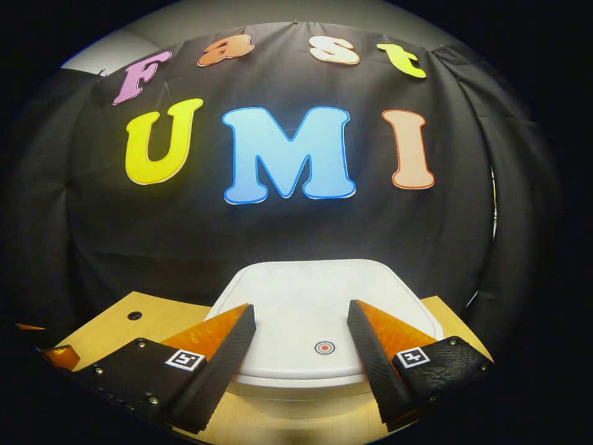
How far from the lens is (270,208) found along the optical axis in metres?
0.49

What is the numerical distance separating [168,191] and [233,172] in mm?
206

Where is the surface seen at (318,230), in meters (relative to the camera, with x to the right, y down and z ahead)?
(0.057, 0.023, 0.510)

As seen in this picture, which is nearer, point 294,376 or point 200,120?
point 294,376

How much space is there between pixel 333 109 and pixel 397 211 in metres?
0.38

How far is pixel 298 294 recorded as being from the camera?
0.20 meters

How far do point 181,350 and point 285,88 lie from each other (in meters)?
0.63

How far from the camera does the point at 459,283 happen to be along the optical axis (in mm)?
556

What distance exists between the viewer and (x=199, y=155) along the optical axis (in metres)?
0.46

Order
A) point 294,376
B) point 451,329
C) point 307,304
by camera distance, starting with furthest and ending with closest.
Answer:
1. point 451,329
2. point 307,304
3. point 294,376

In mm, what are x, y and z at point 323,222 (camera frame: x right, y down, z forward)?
(71, 1, 508)

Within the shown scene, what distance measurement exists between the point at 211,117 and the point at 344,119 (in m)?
0.37

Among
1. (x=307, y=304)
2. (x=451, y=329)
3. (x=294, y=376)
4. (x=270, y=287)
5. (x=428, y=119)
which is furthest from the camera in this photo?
(x=428, y=119)

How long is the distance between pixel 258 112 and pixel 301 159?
0.643 feet

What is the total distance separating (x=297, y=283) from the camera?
0.732ft

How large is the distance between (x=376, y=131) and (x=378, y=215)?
0.27 meters

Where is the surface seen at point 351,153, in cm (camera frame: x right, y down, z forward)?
(14.5, -20.8, 48.0)

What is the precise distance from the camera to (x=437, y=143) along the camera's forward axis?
18.76 inches

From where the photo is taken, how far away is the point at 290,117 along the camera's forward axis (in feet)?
1.50

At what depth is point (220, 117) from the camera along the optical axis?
17.52 inches

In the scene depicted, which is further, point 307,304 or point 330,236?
point 330,236

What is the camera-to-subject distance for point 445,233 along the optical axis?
532 mm

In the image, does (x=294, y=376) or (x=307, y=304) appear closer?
(x=294, y=376)
